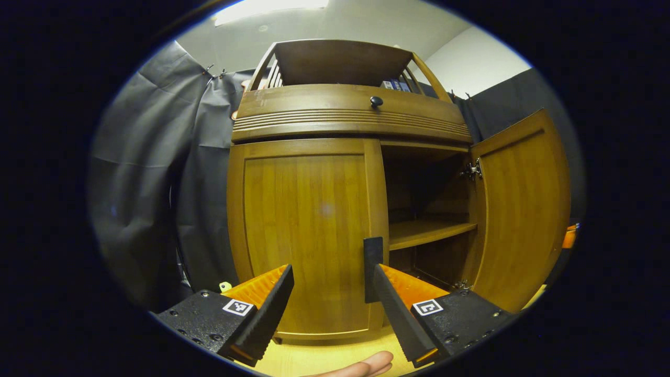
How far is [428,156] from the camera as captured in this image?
36.6cm

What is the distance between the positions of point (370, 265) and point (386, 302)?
117 mm

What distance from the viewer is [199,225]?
0.46 m

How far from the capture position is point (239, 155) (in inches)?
9.16

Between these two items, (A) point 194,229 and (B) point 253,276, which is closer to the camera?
(B) point 253,276

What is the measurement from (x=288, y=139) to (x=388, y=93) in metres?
0.24

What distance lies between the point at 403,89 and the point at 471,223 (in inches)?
22.60

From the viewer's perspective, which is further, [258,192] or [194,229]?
[194,229]

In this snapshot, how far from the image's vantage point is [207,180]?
51.7 centimetres

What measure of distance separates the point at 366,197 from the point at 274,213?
14.3cm

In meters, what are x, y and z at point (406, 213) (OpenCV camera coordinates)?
(0.282, 0.097, 0.609)

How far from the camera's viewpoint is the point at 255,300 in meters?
0.08

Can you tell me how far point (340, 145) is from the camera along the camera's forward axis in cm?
25.6

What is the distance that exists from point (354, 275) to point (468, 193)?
0.34 meters

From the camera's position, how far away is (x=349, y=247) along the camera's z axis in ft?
0.80

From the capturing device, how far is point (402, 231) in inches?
14.68

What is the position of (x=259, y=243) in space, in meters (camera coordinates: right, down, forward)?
(-0.115, 0.090, 0.227)

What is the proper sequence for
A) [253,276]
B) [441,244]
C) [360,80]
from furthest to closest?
[360,80] → [441,244] → [253,276]

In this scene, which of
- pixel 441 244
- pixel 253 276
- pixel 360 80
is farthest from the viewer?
pixel 360 80

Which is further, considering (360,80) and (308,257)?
(360,80)

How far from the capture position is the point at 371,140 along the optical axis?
0.26m

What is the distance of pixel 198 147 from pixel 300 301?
27.01 inches

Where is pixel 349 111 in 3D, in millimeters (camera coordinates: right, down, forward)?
(27, -161, 265)
